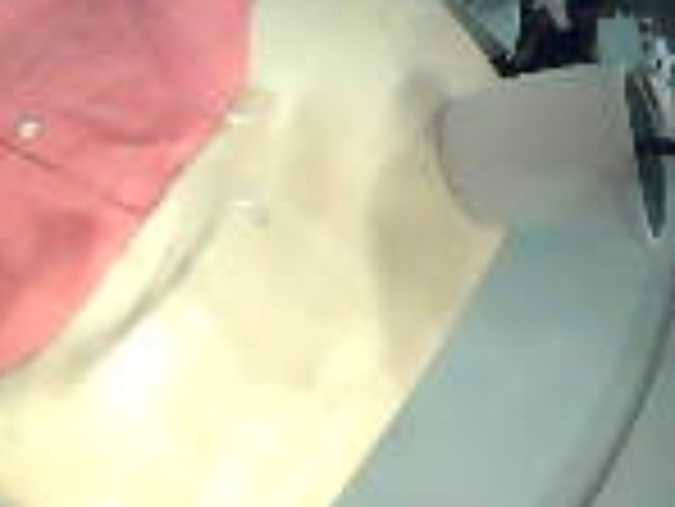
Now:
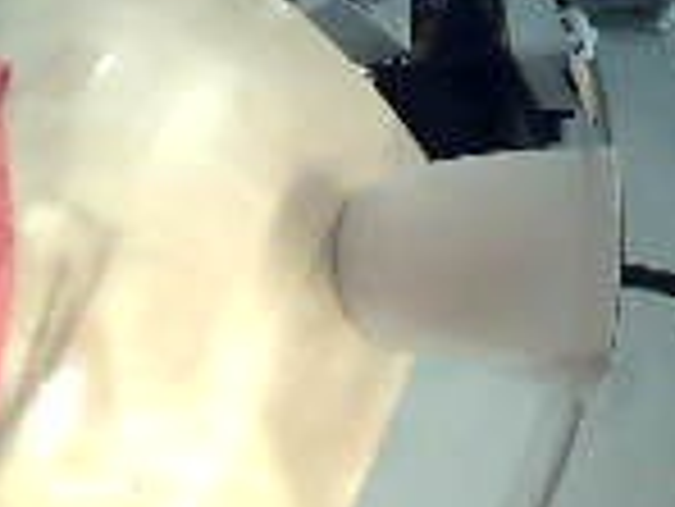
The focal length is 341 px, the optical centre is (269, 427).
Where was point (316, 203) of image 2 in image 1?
[426, 94]
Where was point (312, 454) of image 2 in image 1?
[406, 279]
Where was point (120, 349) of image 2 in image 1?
[285, 119]
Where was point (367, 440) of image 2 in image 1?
[452, 300]
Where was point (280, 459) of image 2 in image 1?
[380, 265]
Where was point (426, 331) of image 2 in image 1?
[507, 170]
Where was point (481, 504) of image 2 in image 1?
[542, 464]
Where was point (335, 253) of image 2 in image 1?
[440, 134]
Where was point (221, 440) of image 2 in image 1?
[338, 219]
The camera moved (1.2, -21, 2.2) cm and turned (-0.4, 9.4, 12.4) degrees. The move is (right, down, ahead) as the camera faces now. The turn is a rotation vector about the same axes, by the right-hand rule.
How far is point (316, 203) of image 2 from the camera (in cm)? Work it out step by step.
In image 1: (426, 94)
Lens distortion: too large to triangulate
Estimated depth ~ 24.5 cm
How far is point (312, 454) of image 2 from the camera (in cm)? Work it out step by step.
In image 1: (406, 279)
Lens distortion: too large to triangulate
Estimated depth ~ 33.0 cm
